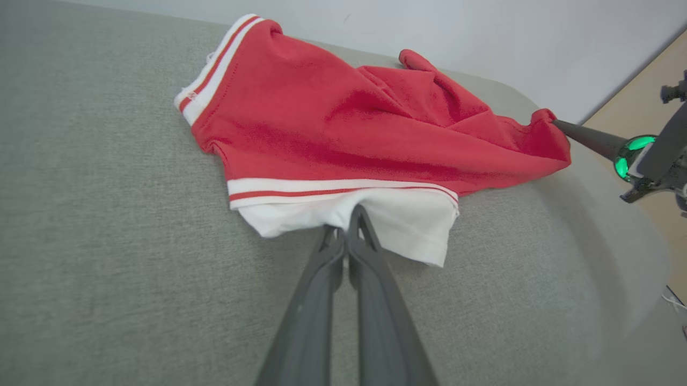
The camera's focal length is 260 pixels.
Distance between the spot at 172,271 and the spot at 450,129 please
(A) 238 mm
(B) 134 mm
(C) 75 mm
(A)

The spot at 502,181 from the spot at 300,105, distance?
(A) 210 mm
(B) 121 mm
(A)

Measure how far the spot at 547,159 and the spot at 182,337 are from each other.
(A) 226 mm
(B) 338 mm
(B)

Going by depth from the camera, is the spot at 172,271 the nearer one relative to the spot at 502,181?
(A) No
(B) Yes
(B)

